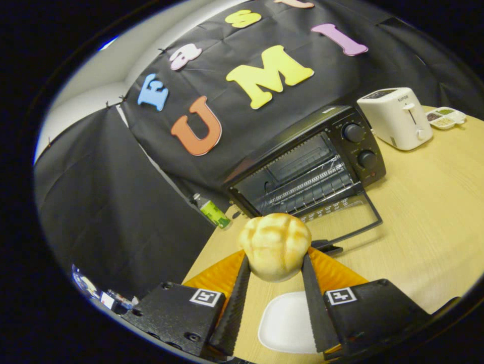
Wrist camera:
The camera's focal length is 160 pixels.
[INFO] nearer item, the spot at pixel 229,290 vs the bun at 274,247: the spot at pixel 229,290
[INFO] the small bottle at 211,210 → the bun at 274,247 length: 530 millimeters
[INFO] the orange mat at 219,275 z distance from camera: 92 millimeters
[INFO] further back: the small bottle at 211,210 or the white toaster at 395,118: the small bottle
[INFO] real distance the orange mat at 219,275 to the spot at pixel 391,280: 218 millimeters
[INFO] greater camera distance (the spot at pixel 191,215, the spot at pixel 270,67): the spot at pixel 191,215
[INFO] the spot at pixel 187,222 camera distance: 917 millimeters
